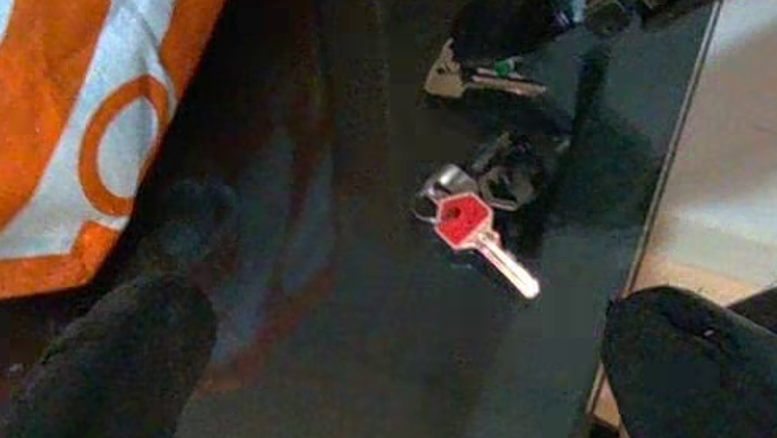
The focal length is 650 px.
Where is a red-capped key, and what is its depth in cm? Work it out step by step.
Position in the image: (463, 221)
Edge pixels: (439, 199), (539, 287)
Size in pixels = √((539 − 439)² + (287 − 199)²) = 133 px
True size ≈ 5.4 cm
Depth = focal length × true size / size in pixels = 650 × 5.4 / 133 = 26.4 cm
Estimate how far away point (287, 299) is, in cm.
27.1
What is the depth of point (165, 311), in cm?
8.6
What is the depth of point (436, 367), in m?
0.256
